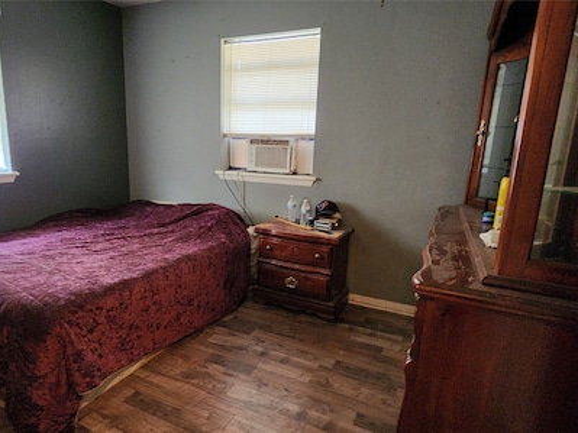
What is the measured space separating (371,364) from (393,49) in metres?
1.96

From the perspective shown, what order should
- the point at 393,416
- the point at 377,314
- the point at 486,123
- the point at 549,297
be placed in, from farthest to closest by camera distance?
1. the point at 377,314
2. the point at 486,123
3. the point at 393,416
4. the point at 549,297

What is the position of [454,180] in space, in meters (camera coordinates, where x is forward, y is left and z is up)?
(2.58, -1.05, 0.23)

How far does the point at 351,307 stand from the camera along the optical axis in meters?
2.91

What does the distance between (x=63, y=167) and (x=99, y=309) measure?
1937mm

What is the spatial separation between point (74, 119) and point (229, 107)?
1328mm

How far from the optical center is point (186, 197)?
11.3 feet

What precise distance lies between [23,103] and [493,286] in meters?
3.18

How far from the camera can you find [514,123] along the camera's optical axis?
2.02m

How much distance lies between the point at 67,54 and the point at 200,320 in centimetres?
241

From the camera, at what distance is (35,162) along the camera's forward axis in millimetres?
2841

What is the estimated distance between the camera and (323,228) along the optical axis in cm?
269

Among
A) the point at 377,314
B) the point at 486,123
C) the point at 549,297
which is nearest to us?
the point at 549,297

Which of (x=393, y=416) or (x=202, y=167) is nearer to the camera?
(x=393, y=416)

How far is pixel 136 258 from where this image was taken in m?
2.16

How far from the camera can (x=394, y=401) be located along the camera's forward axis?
1.88m

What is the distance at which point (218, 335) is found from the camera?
2.40m

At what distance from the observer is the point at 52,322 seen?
4.75ft

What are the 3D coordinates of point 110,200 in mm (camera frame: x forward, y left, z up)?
(3534, 1721, 153)

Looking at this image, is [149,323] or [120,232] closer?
[149,323]

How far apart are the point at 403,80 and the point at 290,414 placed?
211 cm

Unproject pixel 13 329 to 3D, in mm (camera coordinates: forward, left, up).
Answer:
(1440, 1108, -454)

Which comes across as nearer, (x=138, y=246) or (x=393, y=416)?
(x=393, y=416)
